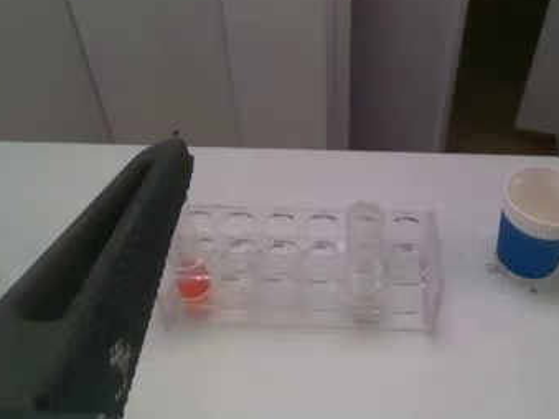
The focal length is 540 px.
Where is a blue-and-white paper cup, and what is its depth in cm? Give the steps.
Position in the image: (548, 203)
Opposite edges: (537, 278), (553, 167)
Size in pixels = sqrt((553 - 537)^2 + (278 - 167)^2) = 112 px
Real size ≈ 10.3 cm
Distance = focal length * real size / size in pixels = 540 * 10.3 / 112 = 49.7 cm
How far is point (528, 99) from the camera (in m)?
1.715
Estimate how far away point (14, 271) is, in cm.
51.2
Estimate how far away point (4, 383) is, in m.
0.067
